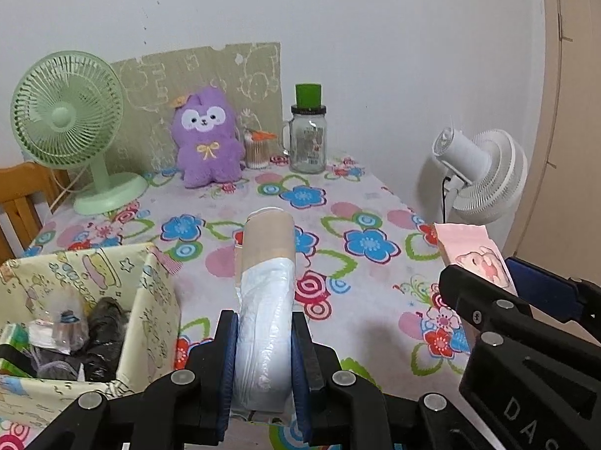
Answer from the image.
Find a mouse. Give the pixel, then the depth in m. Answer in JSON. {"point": null, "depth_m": null}
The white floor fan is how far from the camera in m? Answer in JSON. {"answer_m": 0.642}
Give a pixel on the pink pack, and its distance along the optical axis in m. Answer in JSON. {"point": [479, 256], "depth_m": 0.127}
